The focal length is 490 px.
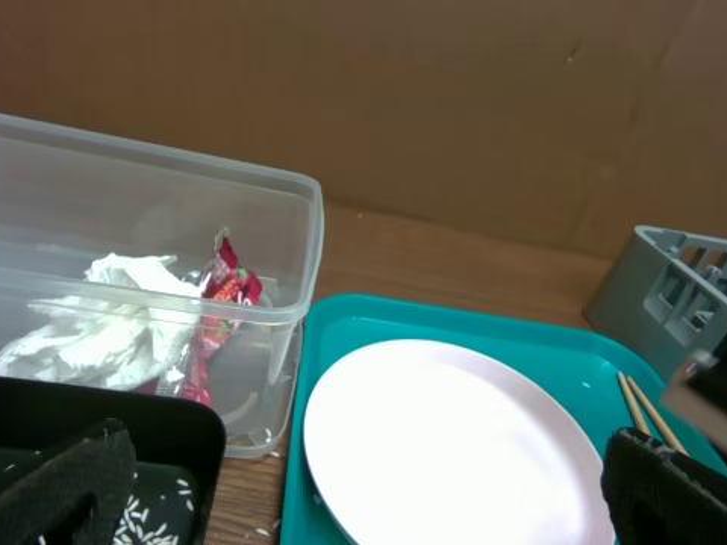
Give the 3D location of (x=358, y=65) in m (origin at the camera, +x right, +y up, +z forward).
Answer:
(-0.006, 0.226, 0.537)

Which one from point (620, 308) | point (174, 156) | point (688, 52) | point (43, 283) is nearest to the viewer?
point (43, 283)

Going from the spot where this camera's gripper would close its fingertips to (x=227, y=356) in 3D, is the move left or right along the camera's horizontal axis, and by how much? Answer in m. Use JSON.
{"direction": "left", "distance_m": 0.068}

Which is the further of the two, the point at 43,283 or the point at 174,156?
the point at 174,156

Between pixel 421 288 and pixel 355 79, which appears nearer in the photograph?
pixel 421 288

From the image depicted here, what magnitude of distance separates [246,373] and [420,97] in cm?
41.0

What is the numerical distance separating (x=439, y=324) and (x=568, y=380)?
115 millimetres

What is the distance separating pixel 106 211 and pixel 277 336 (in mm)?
234

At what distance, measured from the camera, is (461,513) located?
27.0 cm

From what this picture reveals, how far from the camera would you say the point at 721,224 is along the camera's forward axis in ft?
2.055

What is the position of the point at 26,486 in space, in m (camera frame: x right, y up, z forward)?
(-0.046, -0.029, 0.067)

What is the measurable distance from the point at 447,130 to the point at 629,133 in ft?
0.703

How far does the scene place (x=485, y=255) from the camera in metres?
0.583

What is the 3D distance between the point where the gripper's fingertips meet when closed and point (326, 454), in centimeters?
19.0

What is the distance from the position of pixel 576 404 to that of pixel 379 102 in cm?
37.5

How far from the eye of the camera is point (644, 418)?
0.383m

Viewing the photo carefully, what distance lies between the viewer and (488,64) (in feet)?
1.749

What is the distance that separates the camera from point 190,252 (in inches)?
16.04

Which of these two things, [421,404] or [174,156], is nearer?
[421,404]

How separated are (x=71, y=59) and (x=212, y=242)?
1.069ft

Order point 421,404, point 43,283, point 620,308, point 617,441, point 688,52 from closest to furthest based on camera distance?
point 617,441, point 43,283, point 421,404, point 620,308, point 688,52

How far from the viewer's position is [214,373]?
0.253 metres

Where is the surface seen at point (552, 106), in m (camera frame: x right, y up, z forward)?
(0.215, 0.189, 0.556)

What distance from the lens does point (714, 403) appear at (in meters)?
0.155

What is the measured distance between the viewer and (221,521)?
24.6cm

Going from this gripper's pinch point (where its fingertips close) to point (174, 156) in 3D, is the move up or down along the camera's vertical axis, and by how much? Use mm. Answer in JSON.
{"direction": "up", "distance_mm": 120}

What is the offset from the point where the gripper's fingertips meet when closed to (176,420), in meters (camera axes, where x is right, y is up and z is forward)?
(-0.094, -0.040, 0.152)
